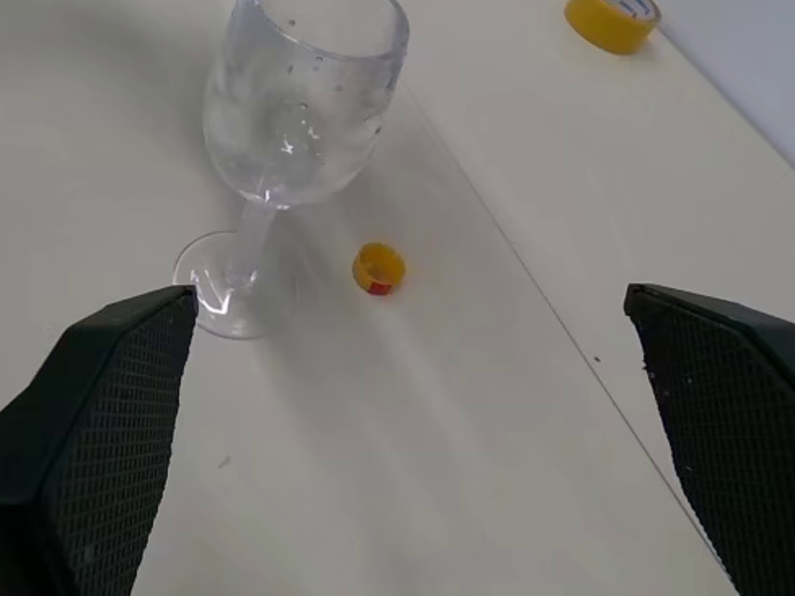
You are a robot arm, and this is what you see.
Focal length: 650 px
Question: The yellow cap at (380, 269) is how far from the camera? In mm, please. Use a full sentence.
Answer: The yellow cap at (380, 269) sits 369 mm from the camera.

Question: Could you tell me the width of the yellow cap at (380, 269)? In mm, please. Use a full sentence.
Answer: The yellow cap at (380, 269) has a width of 30 mm.

